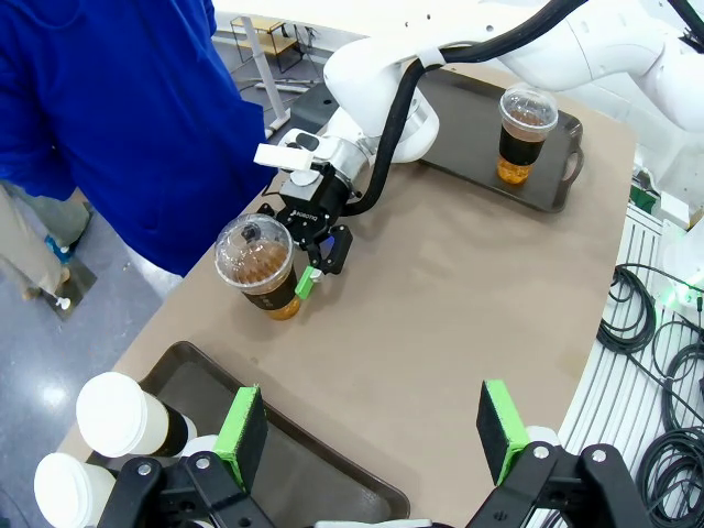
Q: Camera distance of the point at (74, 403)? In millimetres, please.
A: 1402 millimetres.
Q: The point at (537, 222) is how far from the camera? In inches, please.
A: 23.8 inches.
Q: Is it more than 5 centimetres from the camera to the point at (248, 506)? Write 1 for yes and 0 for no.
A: 1
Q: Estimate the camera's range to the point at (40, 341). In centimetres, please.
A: 155.2 centimetres.
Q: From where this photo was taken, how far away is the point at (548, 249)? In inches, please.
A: 22.8 inches.
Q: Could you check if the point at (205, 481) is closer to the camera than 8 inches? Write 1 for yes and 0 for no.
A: 1
